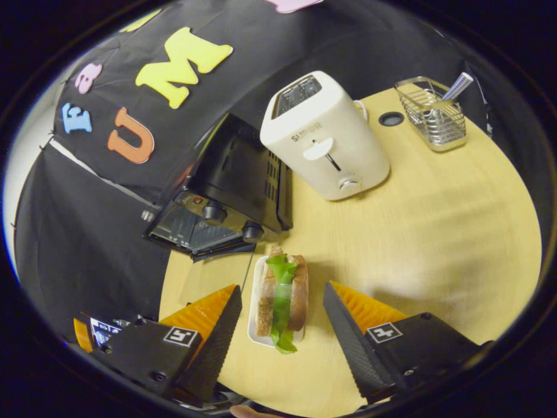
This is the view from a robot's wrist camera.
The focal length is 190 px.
Could you check which is nearer to the camera, the spot at column 249, row 132 or the spot at column 282, row 103? Reply in plain English.

The spot at column 282, row 103 is nearer the lens.

Tell me how far into the scene the spot at column 232, row 173 sits, measured from the camera. Give it in centimetres. Reply in plain English.

Maybe 24.2cm.

In three-dimensional space, how far apart are the spot at column 267, row 90 and the spot at column 249, row 132, in centimetres? Reply in plain English.

Close to 33.0cm.

Which is further off, the spot at column 172, row 158 or the spot at column 231, row 120? Reply in plain English.

Farther: the spot at column 172, row 158

How far back from the lens is the spot at column 212, row 188, in centimetres? Reply in plain English.

Estimated at 20.8cm.

distance from camera to the spot at column 267, row 90, in centimetres? Reply in plain English.

Maybe 49.5cm.

Quick check: how far is the spot at column 231, row 120 from the spot at column 232, row 173, in centimetres? Reply in plain English.

I get 14.4cm.

